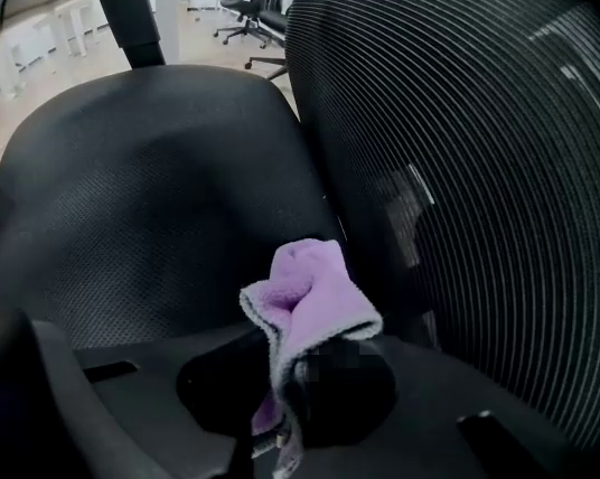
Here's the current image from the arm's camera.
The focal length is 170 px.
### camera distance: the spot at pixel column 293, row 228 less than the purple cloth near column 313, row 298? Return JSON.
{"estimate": false}

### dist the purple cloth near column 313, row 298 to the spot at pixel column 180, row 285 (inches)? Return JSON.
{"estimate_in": 3.2}

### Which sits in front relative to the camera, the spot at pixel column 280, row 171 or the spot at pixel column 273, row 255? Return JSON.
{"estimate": "spot at pixel column 273, row 255"}

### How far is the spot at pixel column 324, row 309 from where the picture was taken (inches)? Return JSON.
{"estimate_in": 3.2}

